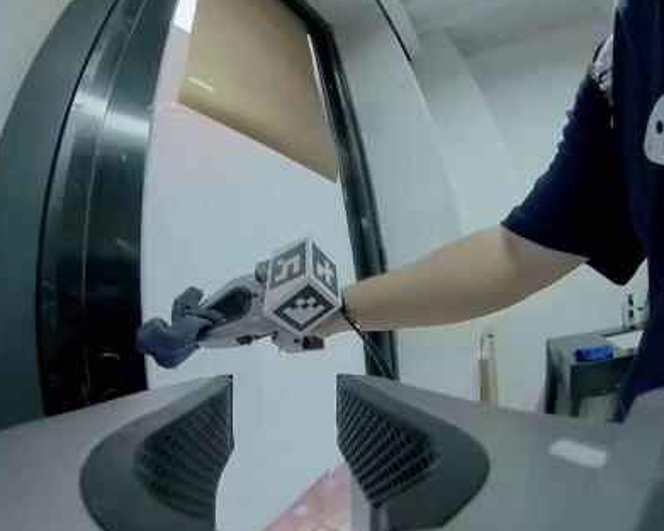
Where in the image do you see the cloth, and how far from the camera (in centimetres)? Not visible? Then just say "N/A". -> <170, 331>, 25.3 cm
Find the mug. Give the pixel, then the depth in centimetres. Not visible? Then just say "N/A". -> N/A
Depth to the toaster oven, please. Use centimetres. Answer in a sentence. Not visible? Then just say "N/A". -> N/A
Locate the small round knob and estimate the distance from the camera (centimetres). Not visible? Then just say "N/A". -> N/A
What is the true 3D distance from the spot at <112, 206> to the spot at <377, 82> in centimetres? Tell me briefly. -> ~118.2 cm
